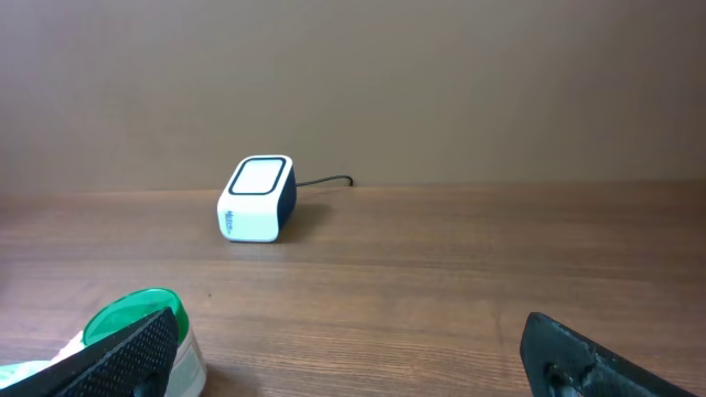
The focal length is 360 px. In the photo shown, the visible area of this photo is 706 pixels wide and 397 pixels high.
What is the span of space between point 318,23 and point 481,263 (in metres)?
0.408

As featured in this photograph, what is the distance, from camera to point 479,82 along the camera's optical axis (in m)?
0.535

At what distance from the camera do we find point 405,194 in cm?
59.6

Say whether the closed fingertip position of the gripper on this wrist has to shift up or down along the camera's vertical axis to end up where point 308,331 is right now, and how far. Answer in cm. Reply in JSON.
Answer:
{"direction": "down", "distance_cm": 9.4}

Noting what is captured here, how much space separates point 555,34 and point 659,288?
0.345m

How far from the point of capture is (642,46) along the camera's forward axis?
0.482 metres

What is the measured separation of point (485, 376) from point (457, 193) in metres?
0.342

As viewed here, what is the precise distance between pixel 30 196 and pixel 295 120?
617mm

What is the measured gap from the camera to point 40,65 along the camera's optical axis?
632mm

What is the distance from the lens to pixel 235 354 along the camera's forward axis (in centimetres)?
32.5

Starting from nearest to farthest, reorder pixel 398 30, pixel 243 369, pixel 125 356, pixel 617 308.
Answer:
pixel 125 356 → pixel 243 369 → pixel 617 308 → pixel 398 30

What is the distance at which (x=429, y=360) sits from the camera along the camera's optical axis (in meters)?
0.302

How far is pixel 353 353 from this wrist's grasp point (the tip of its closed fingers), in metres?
0.243

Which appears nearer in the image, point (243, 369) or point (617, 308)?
point (243, 369)

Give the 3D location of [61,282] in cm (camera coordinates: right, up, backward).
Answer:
(-37.1, -11.0, -45.6)

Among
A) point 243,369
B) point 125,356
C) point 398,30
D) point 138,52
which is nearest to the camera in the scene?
point 125,356

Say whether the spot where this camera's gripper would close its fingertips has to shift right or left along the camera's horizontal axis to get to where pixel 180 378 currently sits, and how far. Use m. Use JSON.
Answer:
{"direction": "left", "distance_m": 0.127}

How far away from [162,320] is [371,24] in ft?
1.716

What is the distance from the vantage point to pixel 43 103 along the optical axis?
665 millimetres

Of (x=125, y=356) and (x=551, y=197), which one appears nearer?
(x=125, y=356)

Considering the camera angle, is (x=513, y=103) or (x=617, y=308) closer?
(x=617, y=308)

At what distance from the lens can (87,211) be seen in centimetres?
65.4

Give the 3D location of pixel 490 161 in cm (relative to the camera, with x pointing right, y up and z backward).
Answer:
(23.2, 5.9, -58.9)

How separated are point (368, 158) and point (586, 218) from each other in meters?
0.333

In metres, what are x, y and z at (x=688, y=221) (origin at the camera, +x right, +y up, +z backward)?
(0.438, -0.031, -0.458)

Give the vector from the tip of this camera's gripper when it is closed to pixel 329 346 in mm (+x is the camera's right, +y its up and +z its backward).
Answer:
(-18, -101, -229)

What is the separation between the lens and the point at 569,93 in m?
0.523
